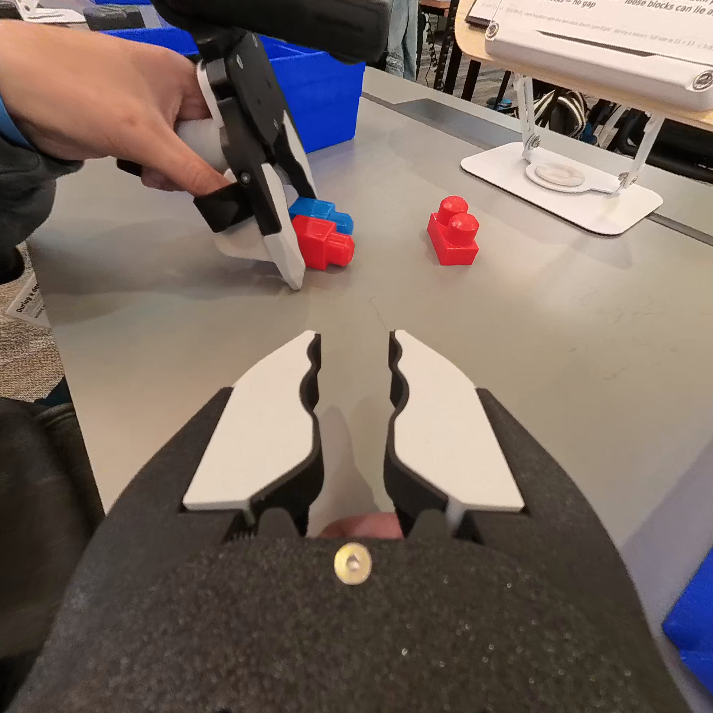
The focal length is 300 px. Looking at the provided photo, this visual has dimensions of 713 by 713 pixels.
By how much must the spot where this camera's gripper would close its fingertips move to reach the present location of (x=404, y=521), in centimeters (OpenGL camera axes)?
(2.6, -9.6, -1.2)

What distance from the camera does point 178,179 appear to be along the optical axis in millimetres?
192

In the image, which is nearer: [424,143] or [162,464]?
[162,464]

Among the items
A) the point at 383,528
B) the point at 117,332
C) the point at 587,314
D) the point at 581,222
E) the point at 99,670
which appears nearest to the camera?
the point at 99,670

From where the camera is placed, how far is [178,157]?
18.5 centimetres

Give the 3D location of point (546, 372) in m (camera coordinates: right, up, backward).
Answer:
(0.139, -0.012, -0.219)

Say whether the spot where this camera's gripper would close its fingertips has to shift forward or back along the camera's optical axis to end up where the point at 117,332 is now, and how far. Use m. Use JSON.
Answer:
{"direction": "forward", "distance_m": 0.078}

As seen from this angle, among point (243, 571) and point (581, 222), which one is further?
point (581, 222)

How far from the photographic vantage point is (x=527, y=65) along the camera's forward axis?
29.8cm

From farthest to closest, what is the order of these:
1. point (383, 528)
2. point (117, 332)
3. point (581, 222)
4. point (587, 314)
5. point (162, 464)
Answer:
point (581, 222) → point (587, 314) → point (117, 332) → point (383, 528) → point (162, 464)

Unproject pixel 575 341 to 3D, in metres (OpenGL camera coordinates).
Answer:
(0.174, 0.012, -0.238)

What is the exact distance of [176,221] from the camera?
0.311m

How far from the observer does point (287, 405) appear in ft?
0.283

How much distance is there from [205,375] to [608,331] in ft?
1.032

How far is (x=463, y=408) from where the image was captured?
0.282ft

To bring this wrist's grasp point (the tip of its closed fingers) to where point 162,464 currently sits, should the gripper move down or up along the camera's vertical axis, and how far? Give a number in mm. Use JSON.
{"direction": "down", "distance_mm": 35}

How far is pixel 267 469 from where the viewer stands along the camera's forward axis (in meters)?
0.068

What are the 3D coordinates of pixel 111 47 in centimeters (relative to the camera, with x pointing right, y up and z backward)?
(-13.4, 16.9, -16.4)

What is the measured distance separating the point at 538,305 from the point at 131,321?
332 millimetres

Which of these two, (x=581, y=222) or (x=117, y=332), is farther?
(x=581, y=222)

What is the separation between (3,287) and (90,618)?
1.876 m

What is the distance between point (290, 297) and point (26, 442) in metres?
0.211

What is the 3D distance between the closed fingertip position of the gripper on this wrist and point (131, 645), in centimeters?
11.8

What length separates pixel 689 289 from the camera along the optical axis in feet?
0.931

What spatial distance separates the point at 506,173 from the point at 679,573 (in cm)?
44.6

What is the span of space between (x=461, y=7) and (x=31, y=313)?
142.6 cm

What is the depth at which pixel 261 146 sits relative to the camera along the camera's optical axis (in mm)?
191
